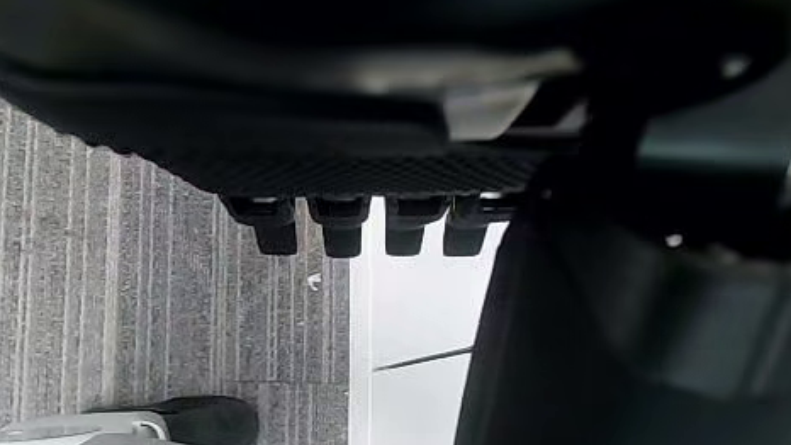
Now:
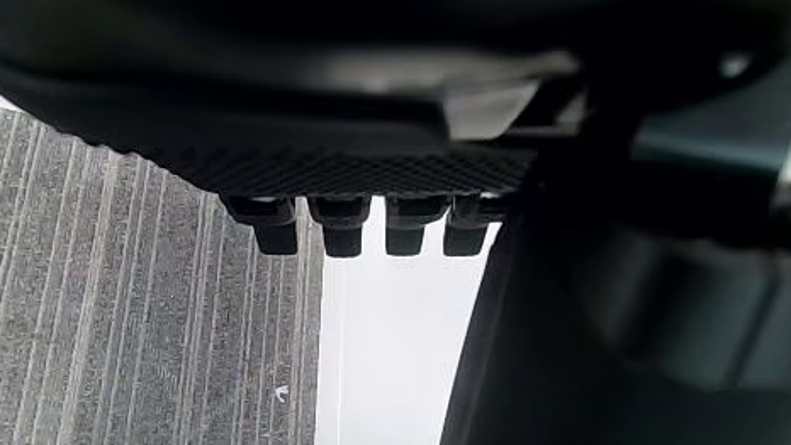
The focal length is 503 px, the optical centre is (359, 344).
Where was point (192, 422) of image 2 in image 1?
[228, 313]
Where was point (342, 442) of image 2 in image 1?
[374, 327]
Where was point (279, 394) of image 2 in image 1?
[311, 283]
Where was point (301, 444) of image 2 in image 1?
[336, 331]
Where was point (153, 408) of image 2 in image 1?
[189, 300]
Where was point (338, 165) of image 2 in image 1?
on the gripper
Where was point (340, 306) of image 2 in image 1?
hidden
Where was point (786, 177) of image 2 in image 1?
on the gripper
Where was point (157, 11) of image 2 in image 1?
on the gripper
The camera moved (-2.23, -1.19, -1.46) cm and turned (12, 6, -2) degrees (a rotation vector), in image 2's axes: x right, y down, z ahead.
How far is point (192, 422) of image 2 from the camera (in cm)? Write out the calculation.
Same point in image 1: (228, 313)
Lens distortion: small
With the camera's turn undone = (228, 313) rotated by (-12, -6, 2) degrees = (168, 414)
Shift in x = 168 - 192 = -24 px
Pixels from centre = 168 - 359 = -191 px
Depth = (focal length · move right - pixels from centre · move ahead) / shift = (503 · (-2.23) - (-191) · (-1.46)) / (-24) = (-1121.69 - 278.86) / (-24) = -1400.55 / (-24) = 58.4 cm
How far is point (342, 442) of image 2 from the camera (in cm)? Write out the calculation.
Same point in image 1: (374, 327)
Lens distortion: small
With the camera's turn undone = (374, 327) rotated by (-12, -6, 2) degrees = (320, 433)
Shift in x = 320 - 342 = -22 px
Pixels from centre = 320 - 359 = -39 px
Depth = (focal length · move right - pixels from centre · move ahead) / shift = (503 · (-2.23) - (-39) · (-1.46)) / (-22) = (-1121.69 - 56.94) / (-22) = -1178.63 / (-22) = 53.6 cm
